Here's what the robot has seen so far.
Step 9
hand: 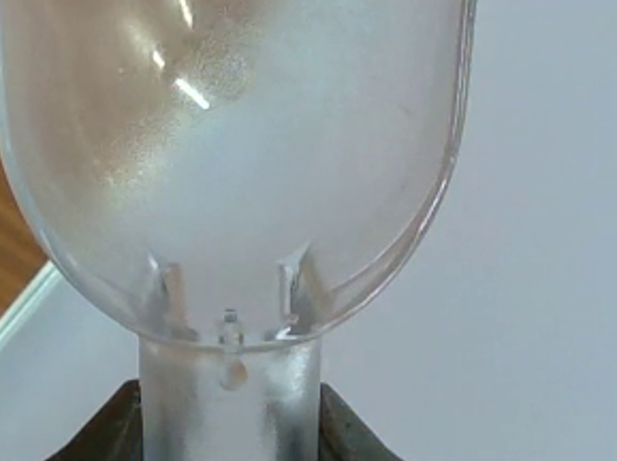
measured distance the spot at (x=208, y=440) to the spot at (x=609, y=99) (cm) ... 42.7
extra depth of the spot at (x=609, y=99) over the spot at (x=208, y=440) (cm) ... 37.5
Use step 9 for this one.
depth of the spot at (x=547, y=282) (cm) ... 44.7
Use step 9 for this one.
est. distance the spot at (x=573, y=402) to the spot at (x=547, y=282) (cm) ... 6.5
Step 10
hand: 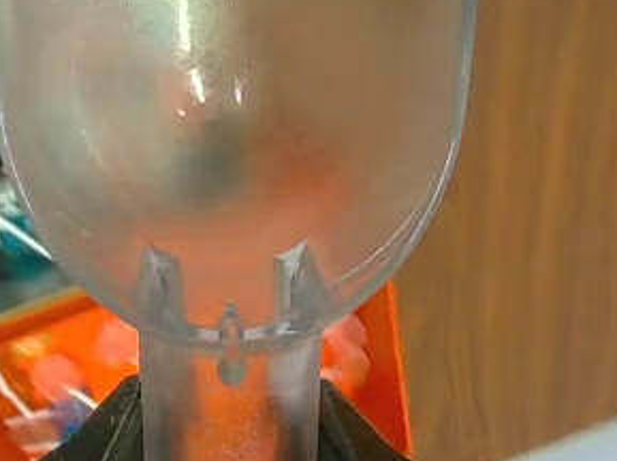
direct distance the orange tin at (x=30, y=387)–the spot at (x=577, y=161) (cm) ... 28.8
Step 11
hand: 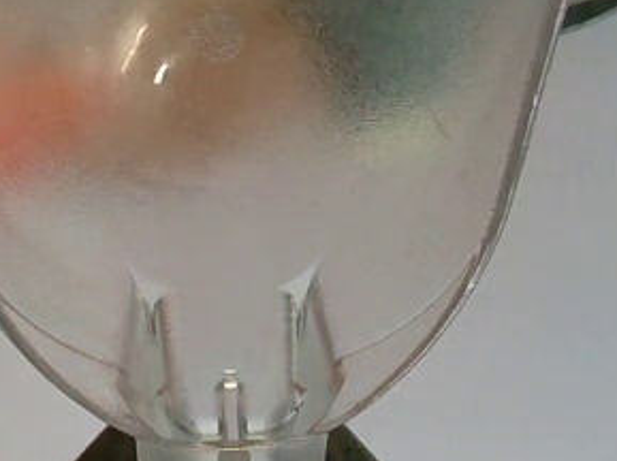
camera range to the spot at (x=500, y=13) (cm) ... 7.4
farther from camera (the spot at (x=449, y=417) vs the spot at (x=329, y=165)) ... spot at (x=449, y=417)
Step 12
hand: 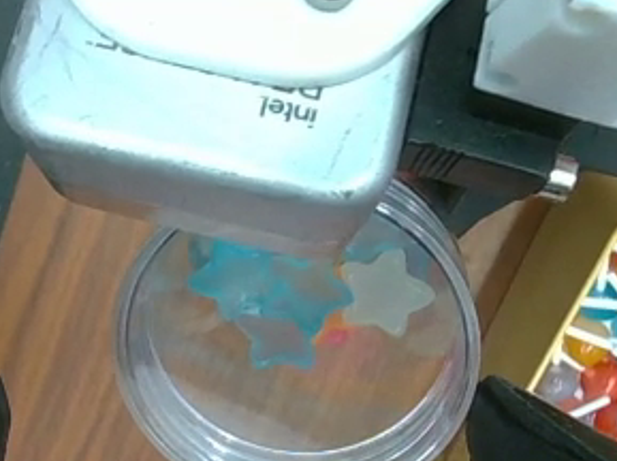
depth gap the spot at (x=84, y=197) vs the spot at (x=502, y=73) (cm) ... 2.2
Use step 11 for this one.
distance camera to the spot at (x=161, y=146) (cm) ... 7.4
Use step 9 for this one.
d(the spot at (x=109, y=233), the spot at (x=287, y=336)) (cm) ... 2.6
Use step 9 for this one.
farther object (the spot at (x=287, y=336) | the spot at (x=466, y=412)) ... spot at (x=466, y=412)
